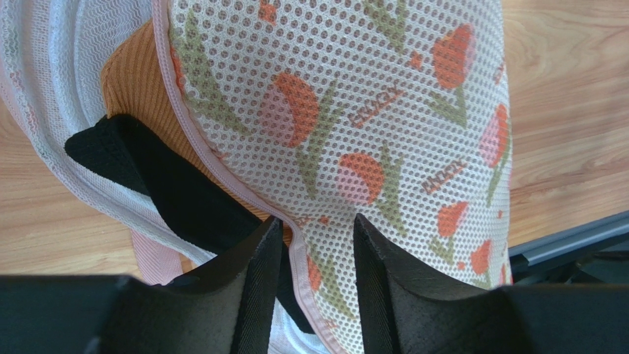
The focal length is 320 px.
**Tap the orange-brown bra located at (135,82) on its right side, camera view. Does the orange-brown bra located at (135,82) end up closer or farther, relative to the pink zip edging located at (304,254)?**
farther

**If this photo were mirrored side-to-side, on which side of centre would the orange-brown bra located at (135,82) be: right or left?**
right

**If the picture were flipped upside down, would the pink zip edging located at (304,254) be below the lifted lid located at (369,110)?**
no

